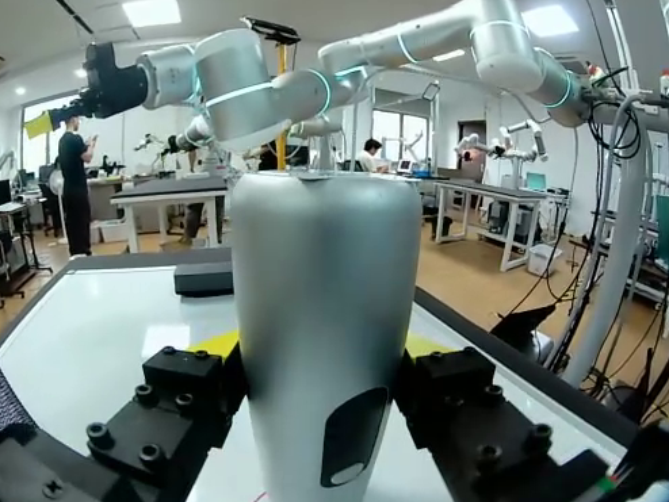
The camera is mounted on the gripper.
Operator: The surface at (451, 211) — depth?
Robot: Approx. 16.5 ft
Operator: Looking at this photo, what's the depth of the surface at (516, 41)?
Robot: Approx. 1.0 ft
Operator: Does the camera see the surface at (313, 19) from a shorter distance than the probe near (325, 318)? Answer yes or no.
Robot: No
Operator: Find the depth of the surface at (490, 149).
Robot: Approx. 9.6 ft
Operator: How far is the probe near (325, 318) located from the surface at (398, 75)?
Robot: Approx. 19.2 ft
